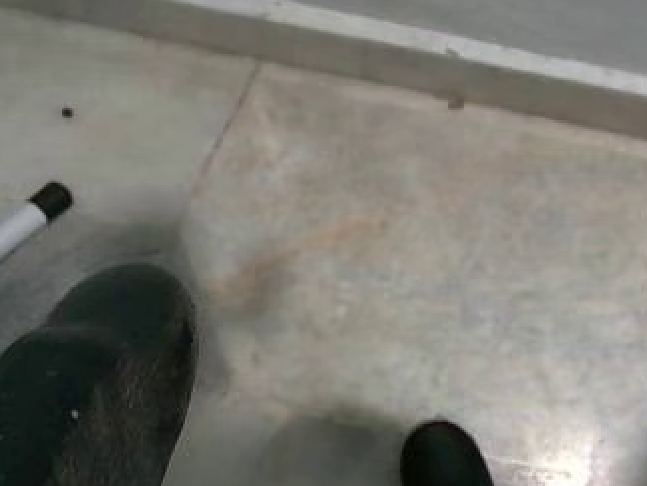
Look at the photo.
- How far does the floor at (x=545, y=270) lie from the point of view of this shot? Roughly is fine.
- Roughly 67 cm from the viewpoint.
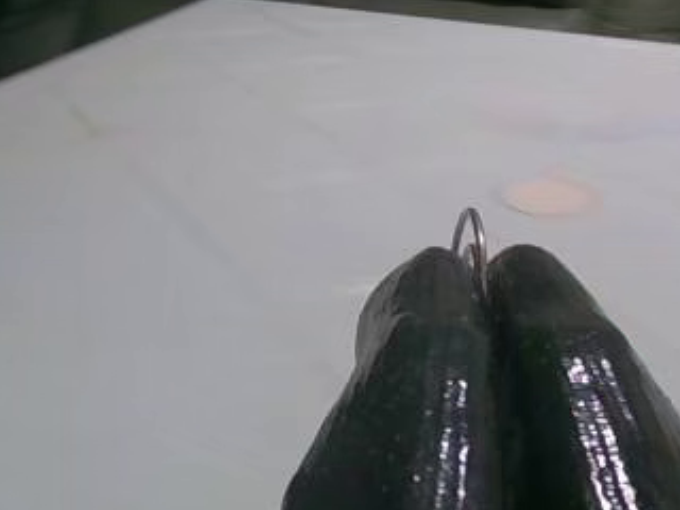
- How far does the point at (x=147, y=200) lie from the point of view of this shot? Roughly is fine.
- Roughly 43 cm from the viewpoint.
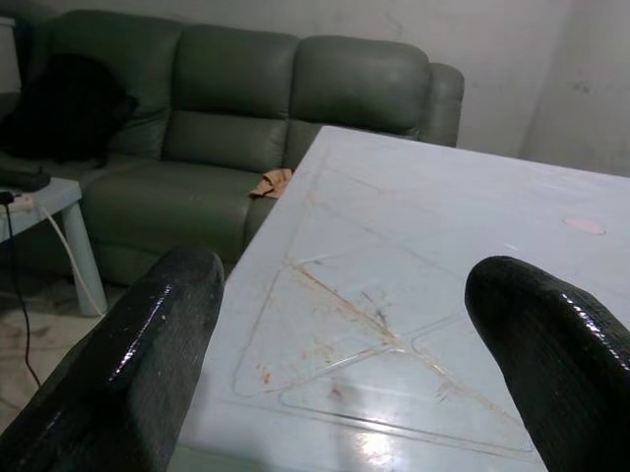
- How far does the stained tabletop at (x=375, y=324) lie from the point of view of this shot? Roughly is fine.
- Roughly 28 cm from the viewpoint.
